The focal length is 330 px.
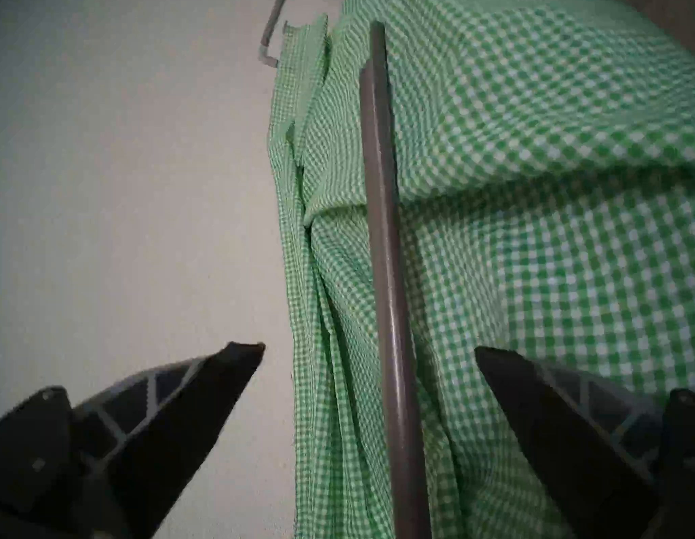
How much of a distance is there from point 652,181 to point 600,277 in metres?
0.036

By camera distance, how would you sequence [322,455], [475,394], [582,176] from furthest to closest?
[322,455], [475,394], [582,176]

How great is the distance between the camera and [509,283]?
13.9 cm

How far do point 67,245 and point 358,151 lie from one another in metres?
0.315

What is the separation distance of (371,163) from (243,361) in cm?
11.9

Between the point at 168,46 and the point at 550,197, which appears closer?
the point at 550,197

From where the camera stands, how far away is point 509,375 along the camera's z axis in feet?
0.292

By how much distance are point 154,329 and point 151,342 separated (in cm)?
1.4

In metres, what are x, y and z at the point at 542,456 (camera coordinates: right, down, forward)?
(0.049, 0.047, 0.074)

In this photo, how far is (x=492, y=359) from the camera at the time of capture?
9.8cm

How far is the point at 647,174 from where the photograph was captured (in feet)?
0.281

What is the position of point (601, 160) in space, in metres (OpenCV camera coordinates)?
(0.074, -0.032, 0.085)

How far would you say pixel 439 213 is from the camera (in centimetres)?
18.3

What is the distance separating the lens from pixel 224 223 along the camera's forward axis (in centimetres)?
41.0

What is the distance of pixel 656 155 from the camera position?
0.235ft

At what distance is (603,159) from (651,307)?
0.154ft

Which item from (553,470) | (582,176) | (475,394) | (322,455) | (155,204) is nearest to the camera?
(553,470)

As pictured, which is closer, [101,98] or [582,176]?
[582,176]

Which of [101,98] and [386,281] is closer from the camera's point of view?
[386,281]

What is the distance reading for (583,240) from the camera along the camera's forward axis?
10.9cm

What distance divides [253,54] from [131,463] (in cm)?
64.8

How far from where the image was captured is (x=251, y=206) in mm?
435

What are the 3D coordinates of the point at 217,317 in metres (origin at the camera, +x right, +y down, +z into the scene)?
(-0.141, 0.052, 0.358)
